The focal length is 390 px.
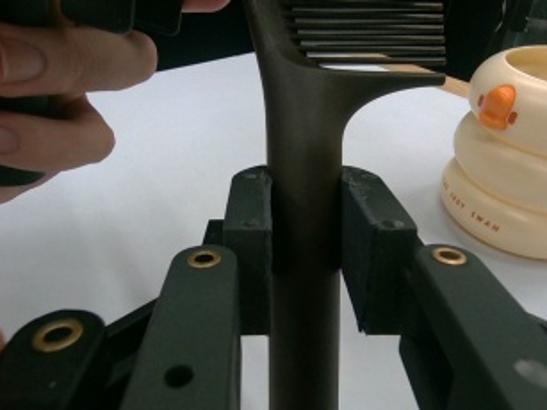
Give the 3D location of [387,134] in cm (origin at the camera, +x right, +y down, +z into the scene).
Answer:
(10.5, -6.5, 35.5)

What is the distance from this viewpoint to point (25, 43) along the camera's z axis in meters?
0.109

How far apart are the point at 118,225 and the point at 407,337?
0.713 feet

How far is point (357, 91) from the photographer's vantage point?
8.8cm

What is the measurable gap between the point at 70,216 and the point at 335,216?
0.719 feet

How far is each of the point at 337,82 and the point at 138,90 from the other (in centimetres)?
39.5

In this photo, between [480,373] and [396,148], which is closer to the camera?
[480,373]

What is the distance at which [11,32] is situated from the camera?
0.107 meters

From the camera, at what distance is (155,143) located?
33.7 centimetres

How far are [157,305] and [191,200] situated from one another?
0.217 meters

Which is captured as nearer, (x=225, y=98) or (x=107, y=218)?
(x=107, y=218)

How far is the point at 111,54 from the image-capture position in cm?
13.2

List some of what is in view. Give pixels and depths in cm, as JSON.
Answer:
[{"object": "dark comb", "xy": [303, 129], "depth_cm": 8.9}]

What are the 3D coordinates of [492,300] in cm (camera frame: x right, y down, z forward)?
(3.5, 1.5, 6.1)

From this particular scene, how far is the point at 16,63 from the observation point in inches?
4.25

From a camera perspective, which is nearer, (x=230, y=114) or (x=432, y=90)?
(x=230, y=114)

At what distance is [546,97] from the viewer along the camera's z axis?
179 millimetres

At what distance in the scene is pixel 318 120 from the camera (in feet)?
0.290
